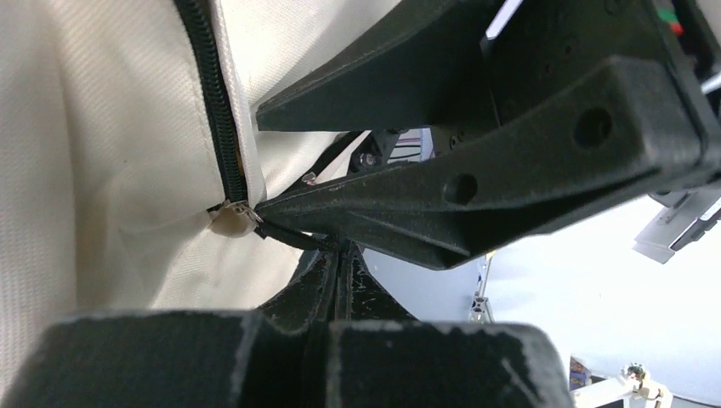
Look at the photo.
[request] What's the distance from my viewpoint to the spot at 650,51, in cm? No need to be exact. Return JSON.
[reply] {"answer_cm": 7}
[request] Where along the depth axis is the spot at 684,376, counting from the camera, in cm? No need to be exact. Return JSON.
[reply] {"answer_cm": 120}
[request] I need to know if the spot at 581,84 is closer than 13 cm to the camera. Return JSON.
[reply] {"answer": true}
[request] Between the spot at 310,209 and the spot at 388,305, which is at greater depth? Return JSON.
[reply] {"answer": "spot at 310,209"}
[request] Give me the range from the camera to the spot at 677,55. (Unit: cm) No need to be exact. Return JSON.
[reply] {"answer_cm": 7}
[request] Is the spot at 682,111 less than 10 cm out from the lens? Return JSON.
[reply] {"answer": true}
